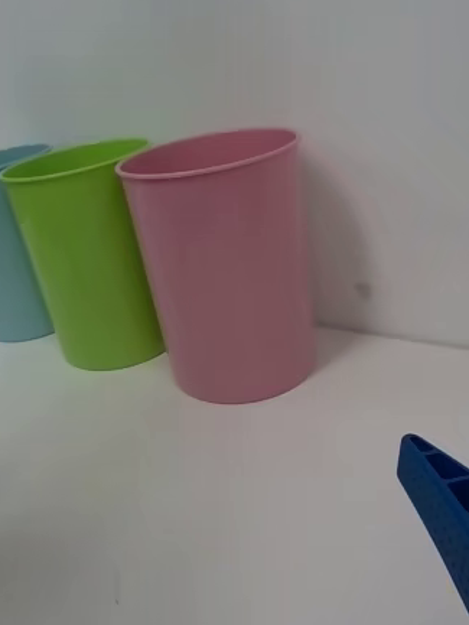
In this image, the depth of the spot at pixel (x=462, y=185) is roughly 49.8 centimetres.
From the lens, the spot at pixel (x=270, y=95) is about 54.8 centimetres away.
Weighing the spot at pixel (x=442, y=471) against the spot at pixel (x=196, y=287) for camera distance, the nearer is the spot at pixel (x=442, y=471).
The spot at pixel (x=78, y=305) sits 58.2 centimetres from the camera.
The picture puts the spot at pixel (x=64, y=234) at a depth of 54.3 centimetres.
In camera coordinates, the spot at pixel (x=355, y=59) has a depth of 49.3 centimetres.
